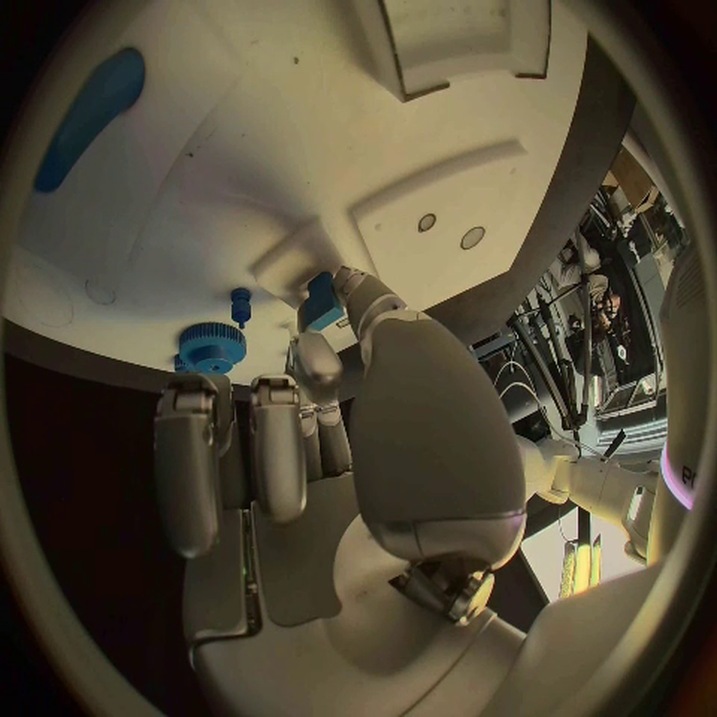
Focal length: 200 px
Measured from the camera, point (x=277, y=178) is 7.4 centimeters away.
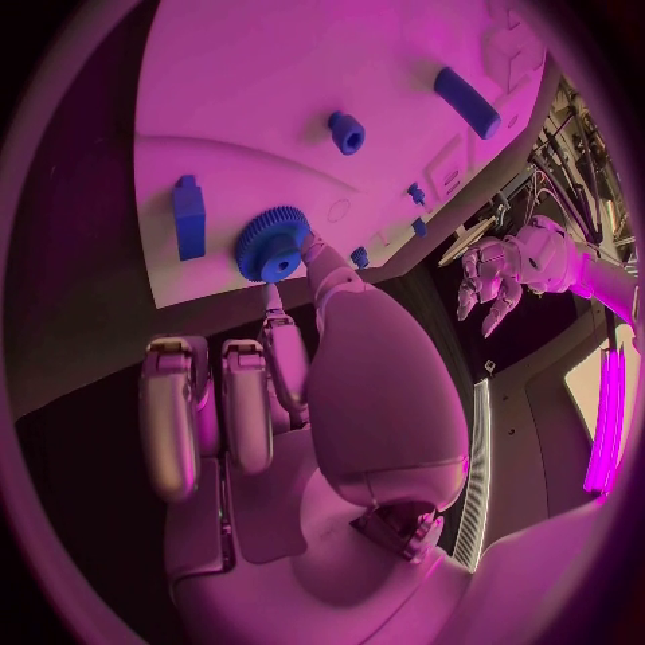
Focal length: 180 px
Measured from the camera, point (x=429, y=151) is 12.2 centimeters away.
